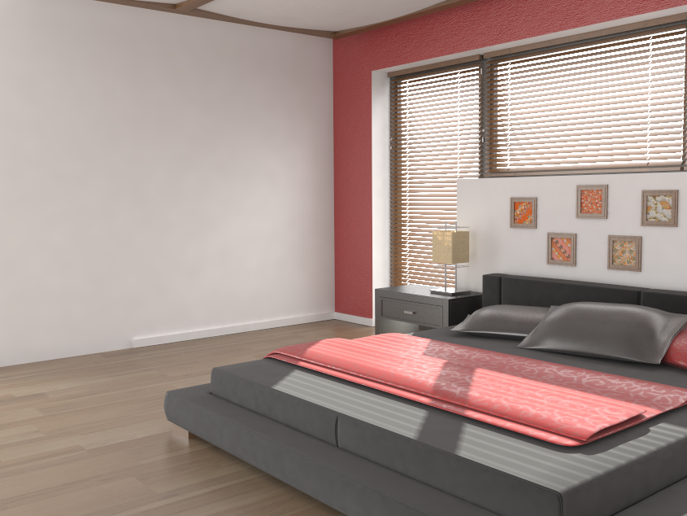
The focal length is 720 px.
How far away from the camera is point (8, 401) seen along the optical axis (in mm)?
3850

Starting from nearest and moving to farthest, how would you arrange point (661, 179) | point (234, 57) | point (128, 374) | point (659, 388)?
point (659, 388), point (661, 179), point (128, 374), point (234, 57)

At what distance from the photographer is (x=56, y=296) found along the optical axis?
4842mm

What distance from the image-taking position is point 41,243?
15.6 ft

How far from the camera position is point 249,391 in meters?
3.07

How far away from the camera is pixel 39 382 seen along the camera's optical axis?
167 inches

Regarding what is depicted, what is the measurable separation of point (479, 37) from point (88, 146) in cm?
281

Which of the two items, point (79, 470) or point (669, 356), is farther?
point (669, 356)

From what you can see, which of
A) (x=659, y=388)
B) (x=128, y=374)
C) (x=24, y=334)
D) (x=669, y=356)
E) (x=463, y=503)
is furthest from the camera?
(x=24, y=334)

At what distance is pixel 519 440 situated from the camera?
232cm

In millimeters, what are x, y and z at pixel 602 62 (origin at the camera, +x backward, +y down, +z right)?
(-4588, -1234, 1630)

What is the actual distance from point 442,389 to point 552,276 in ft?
6.83

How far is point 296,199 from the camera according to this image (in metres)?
6.08

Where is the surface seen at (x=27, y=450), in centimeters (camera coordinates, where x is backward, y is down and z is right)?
(-311, 84, -138)

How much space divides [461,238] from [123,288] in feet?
7.93

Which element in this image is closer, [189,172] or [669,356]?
[669,356]

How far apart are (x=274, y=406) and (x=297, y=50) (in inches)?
152

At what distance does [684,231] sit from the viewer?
392 cm

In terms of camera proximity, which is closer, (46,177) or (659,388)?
(659,388)

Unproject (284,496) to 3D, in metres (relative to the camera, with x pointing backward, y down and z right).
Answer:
(-2.63, 0.87, -0.21)

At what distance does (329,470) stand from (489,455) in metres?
0.55

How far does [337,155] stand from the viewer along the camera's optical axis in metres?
6.26

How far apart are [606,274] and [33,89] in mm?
3794
